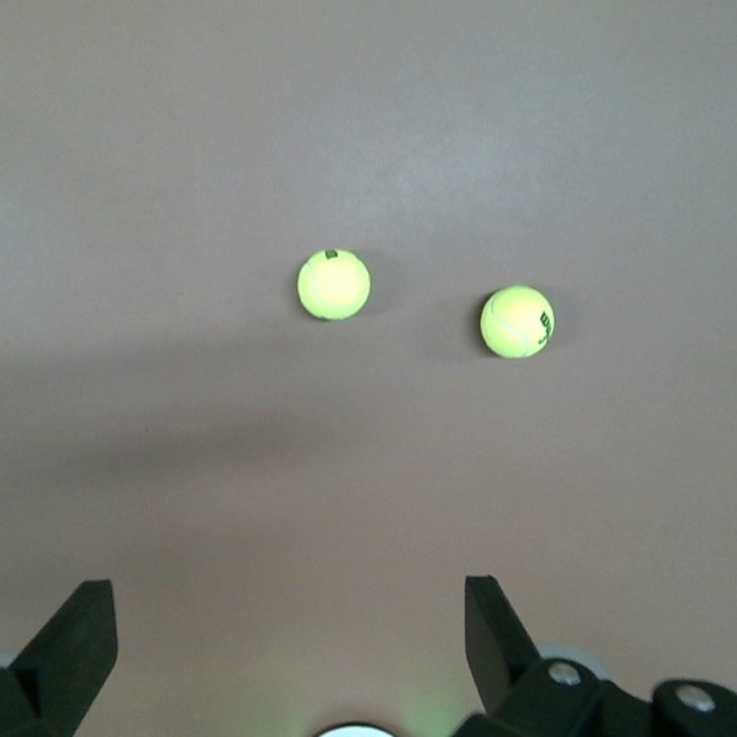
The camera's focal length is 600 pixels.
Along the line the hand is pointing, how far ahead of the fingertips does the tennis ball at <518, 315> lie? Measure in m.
0.389

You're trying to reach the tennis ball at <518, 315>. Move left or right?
right

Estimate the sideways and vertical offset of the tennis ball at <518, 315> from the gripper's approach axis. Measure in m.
0.188 to the right; 0.066 up

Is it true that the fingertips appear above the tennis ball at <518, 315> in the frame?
no

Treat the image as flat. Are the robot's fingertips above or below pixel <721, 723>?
above

